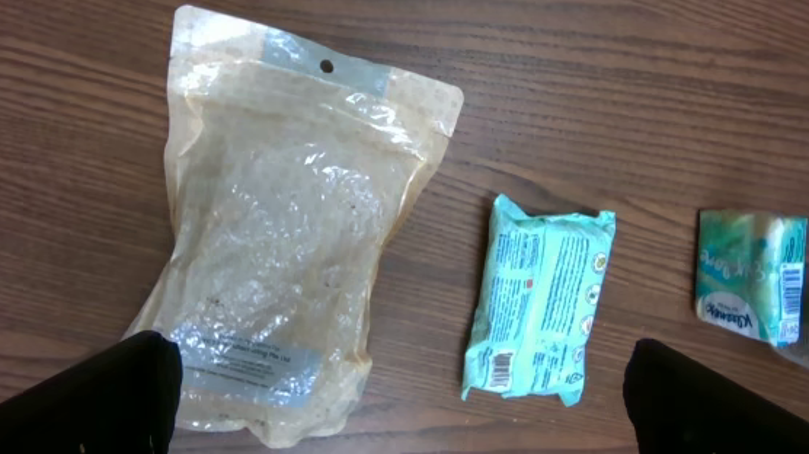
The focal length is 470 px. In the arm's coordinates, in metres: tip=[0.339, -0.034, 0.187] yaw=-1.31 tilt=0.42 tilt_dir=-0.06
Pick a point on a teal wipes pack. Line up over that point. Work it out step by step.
Teal wipes pack: at (549, 249)
Going straight down, the gripper lands at: (352, 239)
Offset right in the image ≈ 0.115 m
Offset up in the image ≈ -0.008 m
Image right, in the arm's axes = (cos(yaw), sin(yaw)) = (cos(-1.31), sin(-1.31)) = (0.258, -0.966)
Image up, in the arm's axes = (-sin(yaw), cos(yaw)) = (0.966, 0.258)
Move = offset right * image right + offset up * image up = 0.115 * (0.258, -0.966) + (-0.008) * (0.966, 0.258) = (0.022, -0.113) m
New position = tip + move = (0.339, -0.034) + (0.022, -0.113) = (0.361, -0.147) m
Distance to move = sqrt(0.022^2 + (-0.113)^2) = 0.115 m
Lined up to begin with (within 0.02 m)? 0.115 >= 0.02, so no
